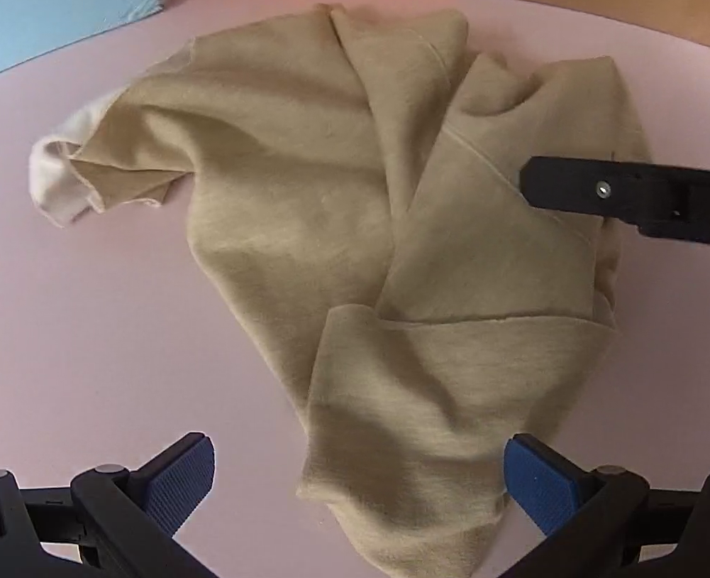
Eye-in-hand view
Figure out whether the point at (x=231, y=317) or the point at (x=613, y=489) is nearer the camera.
The point at (x=613, y=489)

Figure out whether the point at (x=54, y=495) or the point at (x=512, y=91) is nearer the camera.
The point at (x=54, y=495)

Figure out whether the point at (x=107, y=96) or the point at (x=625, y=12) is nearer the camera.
The point at (x=107, y=96)

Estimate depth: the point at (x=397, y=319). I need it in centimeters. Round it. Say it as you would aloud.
Nineteen centimetres

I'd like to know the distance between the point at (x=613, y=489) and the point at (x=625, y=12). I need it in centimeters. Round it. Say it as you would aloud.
Forty centimetres

